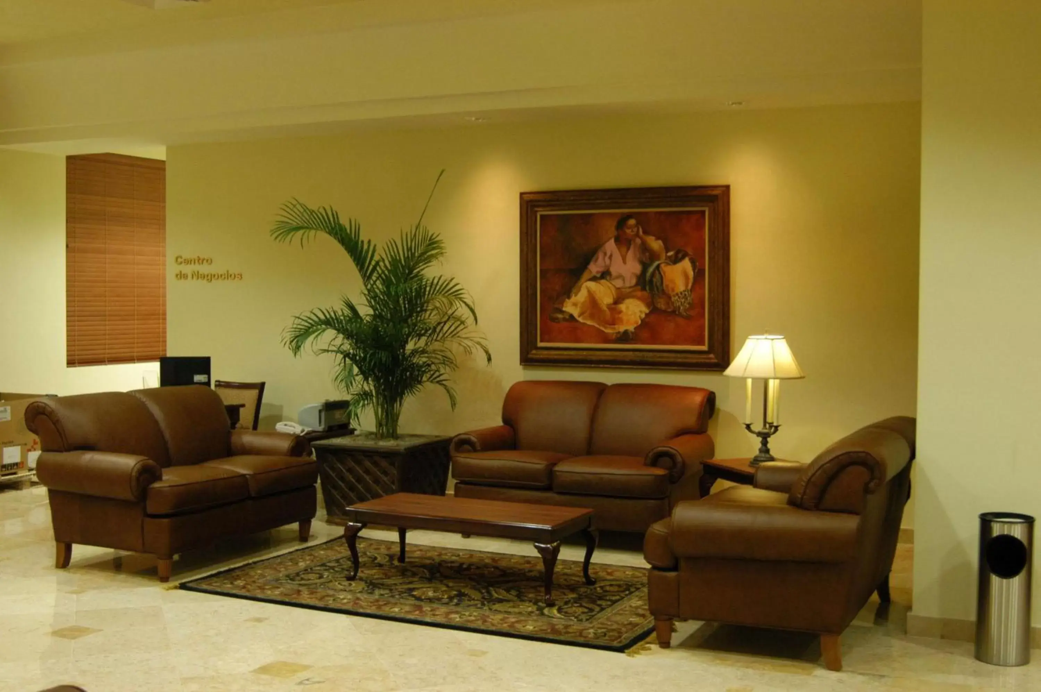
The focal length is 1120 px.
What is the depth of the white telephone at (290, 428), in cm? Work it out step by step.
Opposite edges: (275, 425), (309, 431)
Real size parallel to the image plane ≈ 27.6 cm
Size in pixels = √((309 − 275)² + (431 − 425)²) = 35 px
Depth = focal length × real size / size in pixels = 1120 × 27.6 / 35 = 883.2 cm
